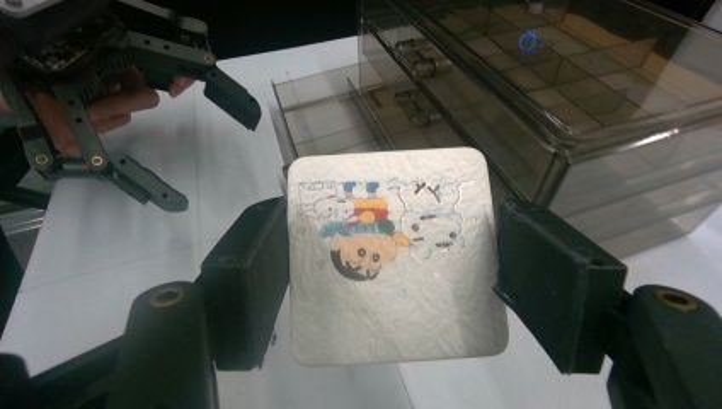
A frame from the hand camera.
(1) Check: pixel x=441, y=82 nearer than 5 inches to camera?
Solution: Nope
(2) How far is pixel x=159, y=229 from me, looking through this camera, in inches? Tell me briefly.
Solution: The estimated depth of pixel x=159, y=229 from the camera is 9.7 inches.
(3) In this image, which is closer: pixel x=353, y=103 or pixel x=387, y=75? Tell me briefly.
Solution: Between pixel x=353, y=103 and pixel x=387, y=75, the one more in the foreground is pixel x=387, y=75.
(4) Estimate how far from the lens pixel x=85, y=169 is. (in inches) Tell me briefly.
Solution: In camera coordinates, pixel x=85, y=169 has a depth of 7.4 inches.
